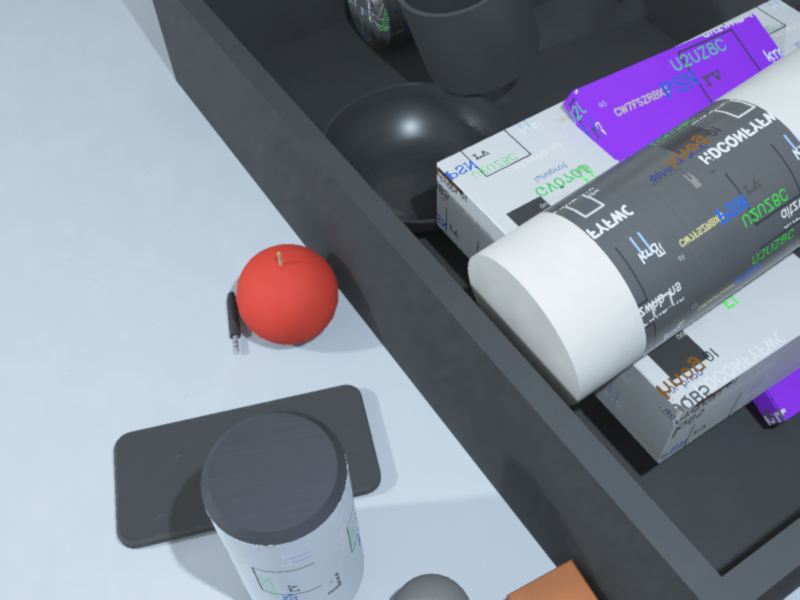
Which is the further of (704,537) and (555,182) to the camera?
(555,182)

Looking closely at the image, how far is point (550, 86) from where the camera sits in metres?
0.72

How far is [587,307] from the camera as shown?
38.2cm

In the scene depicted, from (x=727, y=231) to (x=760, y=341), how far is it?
0.248ft

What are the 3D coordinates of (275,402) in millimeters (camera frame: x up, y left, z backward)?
(-64, 78, -535)

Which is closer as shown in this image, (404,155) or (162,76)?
(404,155)

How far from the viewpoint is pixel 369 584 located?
47.1cm

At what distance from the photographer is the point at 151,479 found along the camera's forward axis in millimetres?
505

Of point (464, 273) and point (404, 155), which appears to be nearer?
point (464, 273)

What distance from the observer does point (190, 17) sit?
0.61 metres

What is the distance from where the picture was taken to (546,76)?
0.73 meters

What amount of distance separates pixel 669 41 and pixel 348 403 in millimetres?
454

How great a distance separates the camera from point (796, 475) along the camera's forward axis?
499 mm

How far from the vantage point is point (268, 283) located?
52.8 cm

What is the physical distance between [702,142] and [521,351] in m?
0.14

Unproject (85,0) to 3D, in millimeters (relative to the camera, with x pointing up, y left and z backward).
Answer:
(290, 304, -827)

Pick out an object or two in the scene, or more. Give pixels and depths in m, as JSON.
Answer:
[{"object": "can", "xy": [285, 508], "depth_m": 0.370}]

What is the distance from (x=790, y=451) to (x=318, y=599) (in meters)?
0.29
